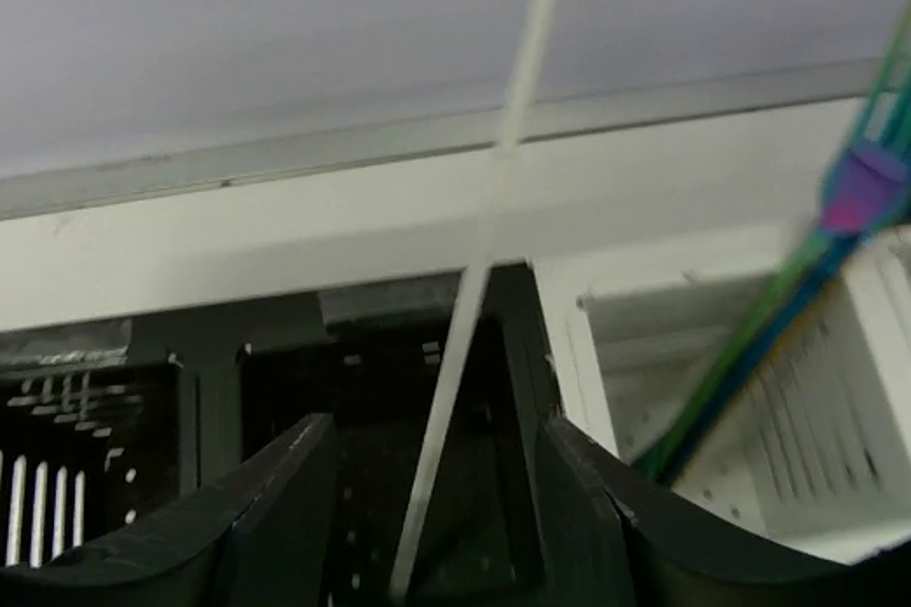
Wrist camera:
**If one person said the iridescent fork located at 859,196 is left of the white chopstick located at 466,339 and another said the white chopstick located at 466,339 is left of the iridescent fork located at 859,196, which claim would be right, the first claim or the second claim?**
the second claim

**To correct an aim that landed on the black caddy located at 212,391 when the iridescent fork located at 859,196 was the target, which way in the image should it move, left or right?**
right

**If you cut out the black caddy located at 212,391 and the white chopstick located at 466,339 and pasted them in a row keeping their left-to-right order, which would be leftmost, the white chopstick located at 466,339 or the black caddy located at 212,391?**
the black caddy

